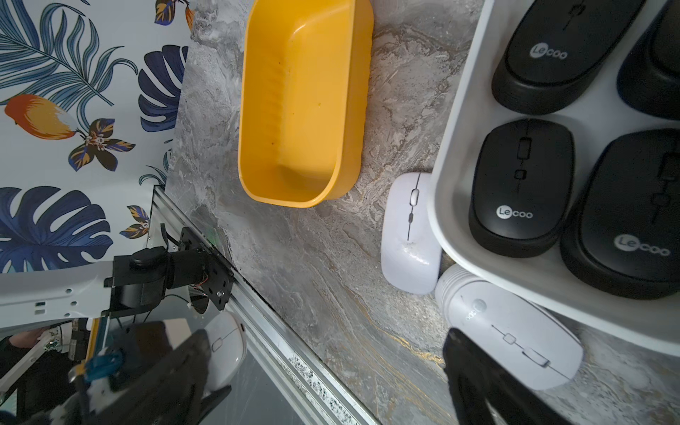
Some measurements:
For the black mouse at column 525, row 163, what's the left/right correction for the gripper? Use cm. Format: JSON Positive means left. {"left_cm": -13.9}
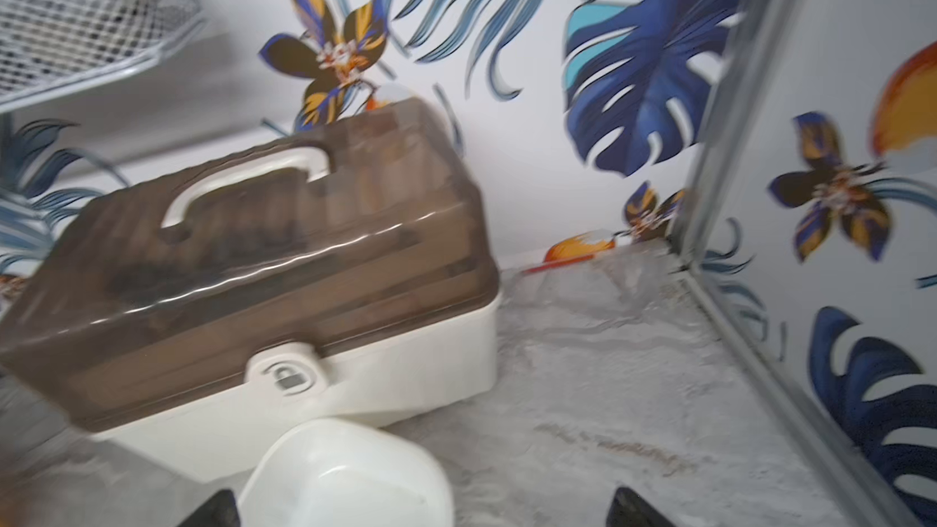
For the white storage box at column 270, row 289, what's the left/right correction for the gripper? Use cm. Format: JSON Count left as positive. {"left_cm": 9.7}
